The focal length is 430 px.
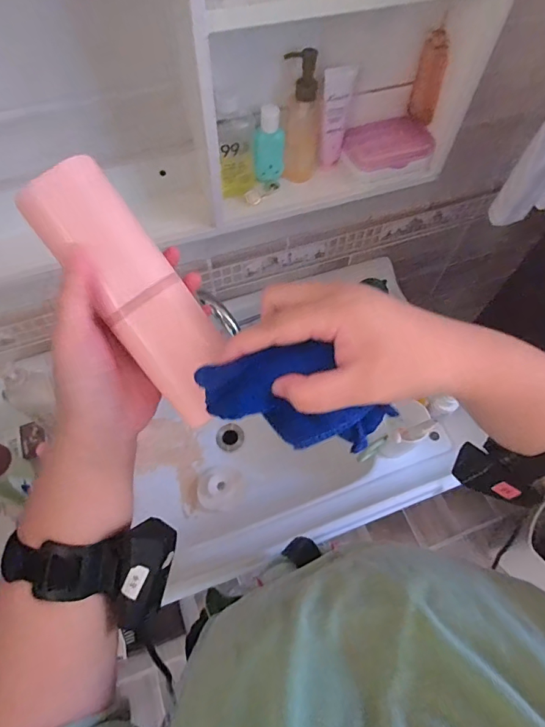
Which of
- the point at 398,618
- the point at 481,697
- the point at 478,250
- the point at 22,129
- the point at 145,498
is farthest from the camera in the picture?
the point at 478,250

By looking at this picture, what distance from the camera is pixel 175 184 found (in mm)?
577

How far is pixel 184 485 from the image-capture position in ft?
2.872

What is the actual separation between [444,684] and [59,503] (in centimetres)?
26.3

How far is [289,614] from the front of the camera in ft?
0.983

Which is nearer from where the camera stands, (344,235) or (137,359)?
(137,359)

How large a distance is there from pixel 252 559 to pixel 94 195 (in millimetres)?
608

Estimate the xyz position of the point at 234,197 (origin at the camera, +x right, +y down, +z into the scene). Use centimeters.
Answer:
(-5.1, -22.6, 57.7)

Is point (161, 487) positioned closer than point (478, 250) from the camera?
Yes

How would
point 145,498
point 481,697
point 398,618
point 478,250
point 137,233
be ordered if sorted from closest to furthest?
point 481,697
point 398,618
point 137,233
point 145,498
point 478,250

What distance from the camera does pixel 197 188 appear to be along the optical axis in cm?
58.2

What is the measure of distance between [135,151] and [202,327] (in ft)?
1.175

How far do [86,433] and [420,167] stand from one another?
0.586 m

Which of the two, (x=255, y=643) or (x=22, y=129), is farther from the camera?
(x=22, y=129)

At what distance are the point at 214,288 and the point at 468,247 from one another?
623 millimetres

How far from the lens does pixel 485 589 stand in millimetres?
291

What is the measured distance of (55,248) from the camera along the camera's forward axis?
0.991ft

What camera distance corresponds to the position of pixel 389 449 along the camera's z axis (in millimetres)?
793

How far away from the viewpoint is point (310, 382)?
0.264m

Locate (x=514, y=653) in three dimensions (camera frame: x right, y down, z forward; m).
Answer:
(0.137, 0.165, 0.242)

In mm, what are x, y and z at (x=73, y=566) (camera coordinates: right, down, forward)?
(-134, 136, 286)

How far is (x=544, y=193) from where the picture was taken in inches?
25.91

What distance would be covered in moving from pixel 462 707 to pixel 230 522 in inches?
25.46
